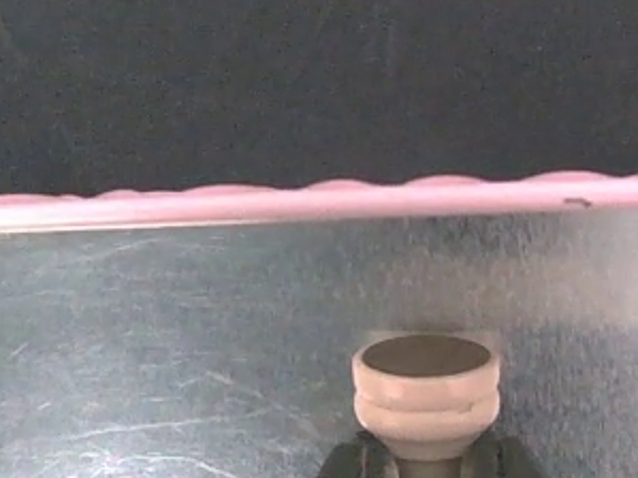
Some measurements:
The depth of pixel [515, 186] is 9.4 cm.
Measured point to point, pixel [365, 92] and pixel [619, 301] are 4.0 cm apart.
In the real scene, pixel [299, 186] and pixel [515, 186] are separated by 2.7 cm, point to point.
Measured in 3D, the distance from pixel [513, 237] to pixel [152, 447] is 5.2 cm.
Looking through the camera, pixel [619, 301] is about 9.7 cm away.
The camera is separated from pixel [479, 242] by 9.9 cm.
